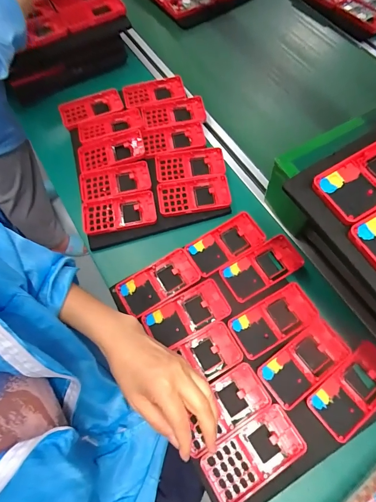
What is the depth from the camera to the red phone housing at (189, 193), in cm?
53.8
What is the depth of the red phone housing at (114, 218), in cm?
52.8
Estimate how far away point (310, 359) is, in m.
0.42
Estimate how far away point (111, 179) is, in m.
0.55
